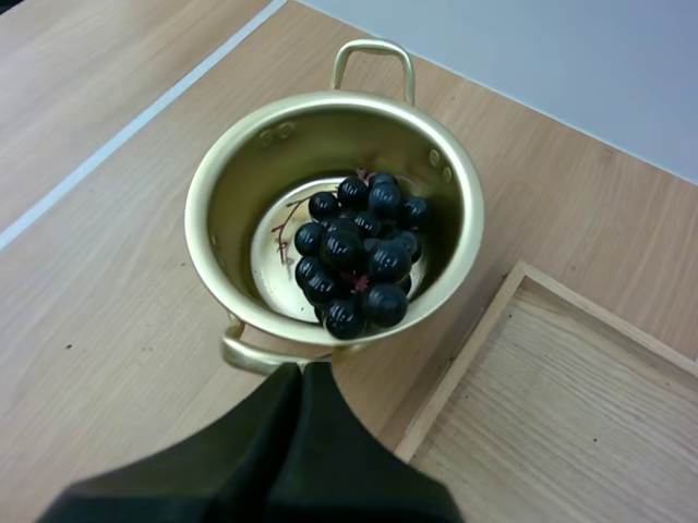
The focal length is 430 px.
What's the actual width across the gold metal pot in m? 0.164 metres
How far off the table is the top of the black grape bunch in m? 0.091 metres
